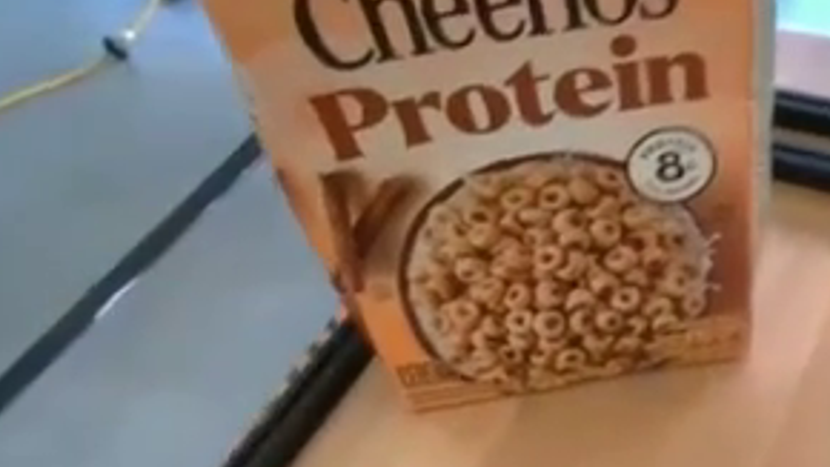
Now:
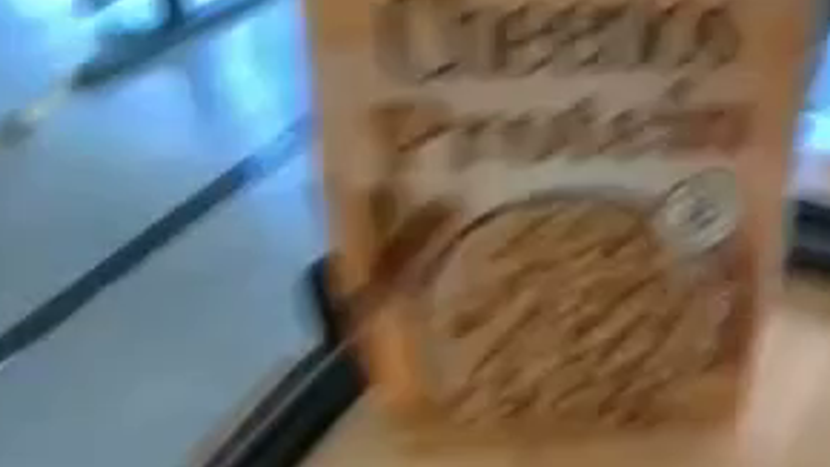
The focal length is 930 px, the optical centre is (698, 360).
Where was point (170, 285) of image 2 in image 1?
[269, 194]
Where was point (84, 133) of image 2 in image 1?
[173, 49]
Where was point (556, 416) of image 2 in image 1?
[554, 369]
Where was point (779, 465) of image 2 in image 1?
[783, 407]
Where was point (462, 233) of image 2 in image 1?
[425, 209]
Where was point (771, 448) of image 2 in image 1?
[776, 388]
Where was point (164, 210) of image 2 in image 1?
hidden
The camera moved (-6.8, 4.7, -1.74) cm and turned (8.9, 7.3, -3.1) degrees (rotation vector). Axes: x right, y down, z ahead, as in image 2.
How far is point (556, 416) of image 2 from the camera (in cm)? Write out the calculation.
In image 1: (554, 369)
Lens distortion: small
Corrected for the turn = (554, 369) rotated by (-8.9, -7.3, 3.1) degrees = (422, 506)
Shift in x = 422 - 556 = -134 px
Pixels from centre = 422 - 698 = -276 px
Depth = (focal length × move right - pixels from centre × move ahead) / shift = (930 × (-6.8) - (-276) × (-1.74)) / (-134) = (-6324 - 480.24) / (-134) = -6804.24 / (-134) = 50.8 cm
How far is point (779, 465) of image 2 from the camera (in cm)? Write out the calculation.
In image 1: (783, 407)
Lens distortion: small
Corrected for the turn = (783, 407) rotated by (-8.9, -7.3, 3.1) degrees = (658, 555)
Shift in x = 658 - 779 = -121 px
Pixels from centre = 658 - 698 = -40 px
Depth = (focal length × move right - pixels from centre × move ahead) / shift = (930 × (-6.8) - (-40) × (-1.74)) / (-121) = (-6324 - 69.6) / (-121) = -6393.6 / (-121) = 52.8 cm
